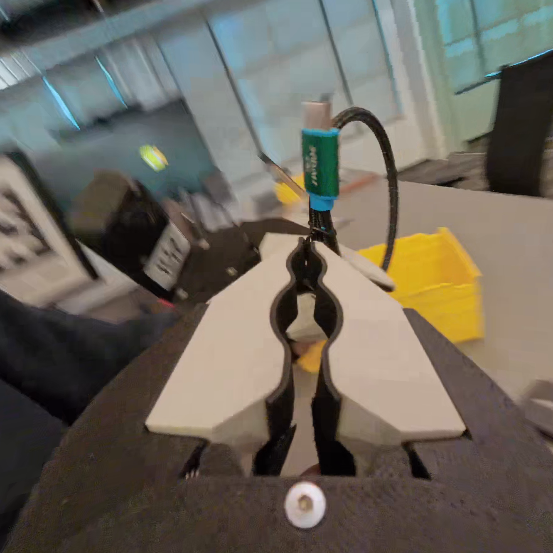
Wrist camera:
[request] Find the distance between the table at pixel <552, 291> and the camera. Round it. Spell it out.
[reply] forty-six centimetres
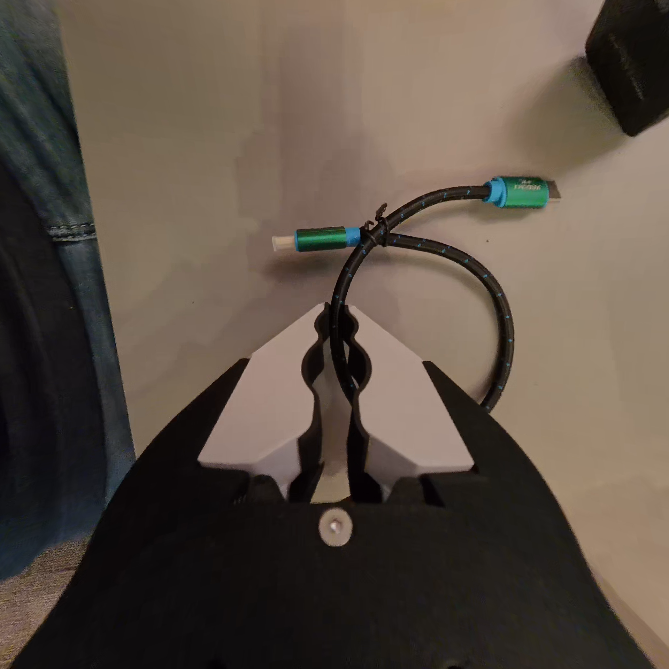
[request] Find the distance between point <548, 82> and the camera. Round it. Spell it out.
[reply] sixteen centimetres
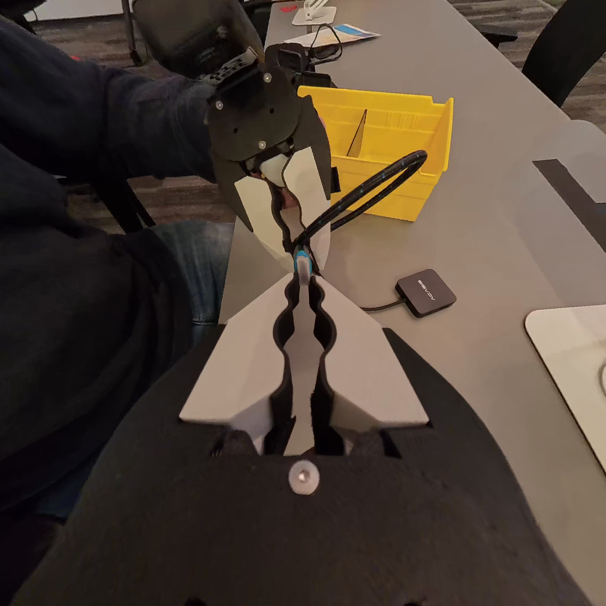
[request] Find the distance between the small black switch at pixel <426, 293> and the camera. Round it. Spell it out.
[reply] thirty-five centimetres
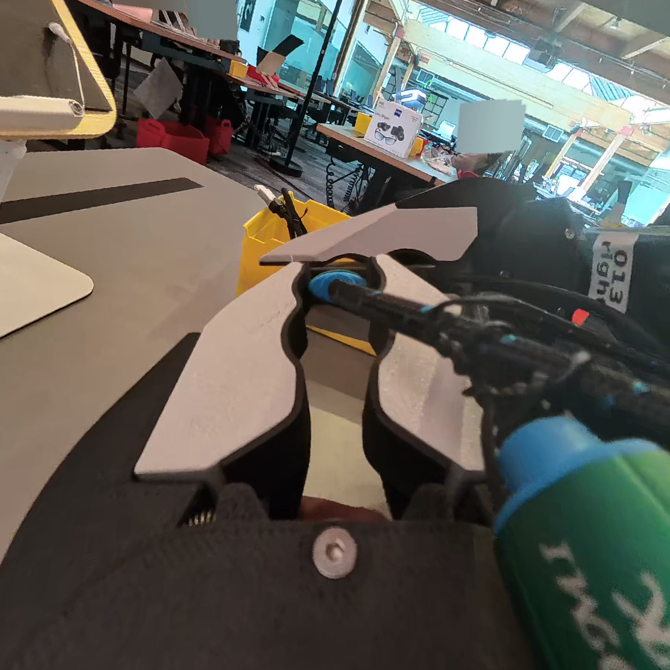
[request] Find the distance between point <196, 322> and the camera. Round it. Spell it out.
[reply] forty-two centimetres
